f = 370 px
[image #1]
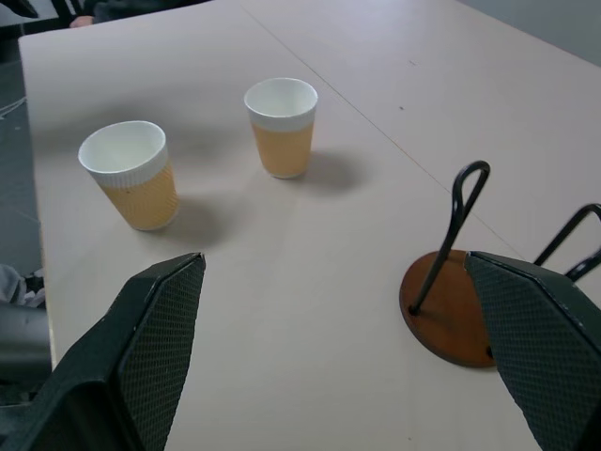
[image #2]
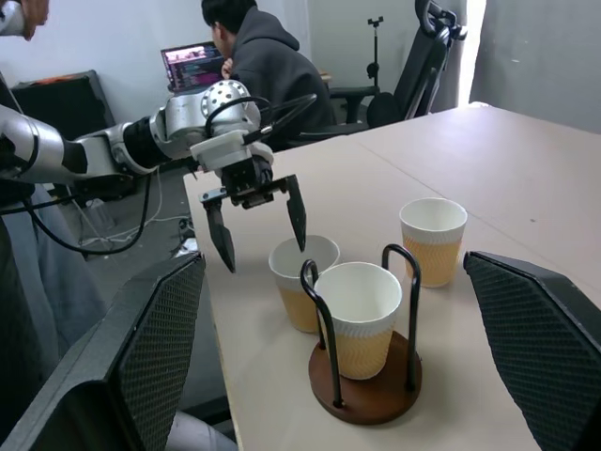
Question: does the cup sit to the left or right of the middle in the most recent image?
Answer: Right

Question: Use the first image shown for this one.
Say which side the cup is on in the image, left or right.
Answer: Left

